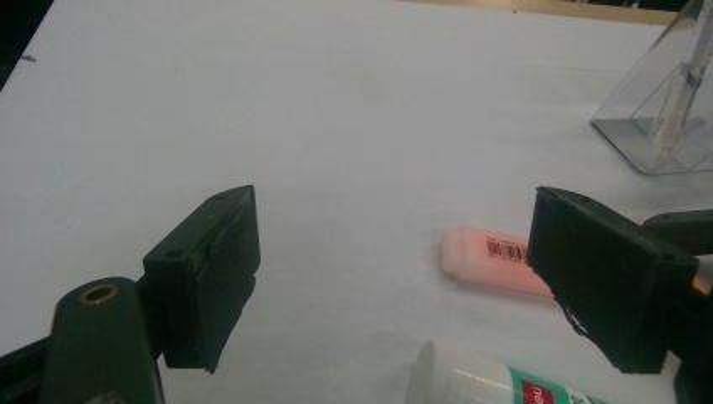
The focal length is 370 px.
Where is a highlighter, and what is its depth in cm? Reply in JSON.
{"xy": [493, 261], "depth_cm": 15.8}
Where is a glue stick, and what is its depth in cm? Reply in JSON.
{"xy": [488, 384], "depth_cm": 11.3}
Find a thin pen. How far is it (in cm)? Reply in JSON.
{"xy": [686, 76], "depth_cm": 21.6}
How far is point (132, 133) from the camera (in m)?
0.18
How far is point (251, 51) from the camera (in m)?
0.25
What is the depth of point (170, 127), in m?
0.19
